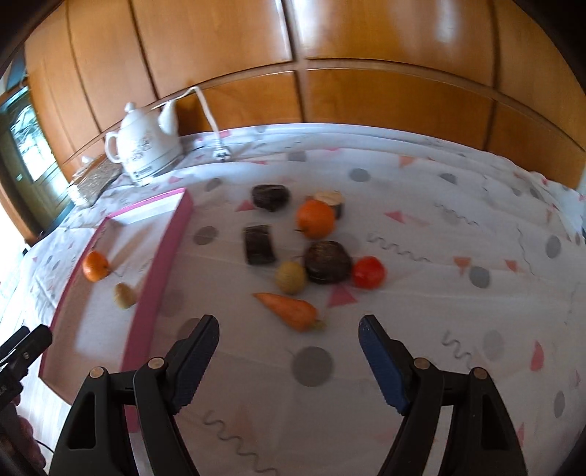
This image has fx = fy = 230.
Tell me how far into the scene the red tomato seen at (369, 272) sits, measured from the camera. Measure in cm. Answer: 17
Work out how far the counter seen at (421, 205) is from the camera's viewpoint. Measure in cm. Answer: 24
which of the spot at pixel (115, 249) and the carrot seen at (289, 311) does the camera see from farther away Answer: spot at pixel (115, 249)
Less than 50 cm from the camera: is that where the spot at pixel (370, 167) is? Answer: yes
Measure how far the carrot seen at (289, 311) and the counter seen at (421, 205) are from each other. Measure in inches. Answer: 8
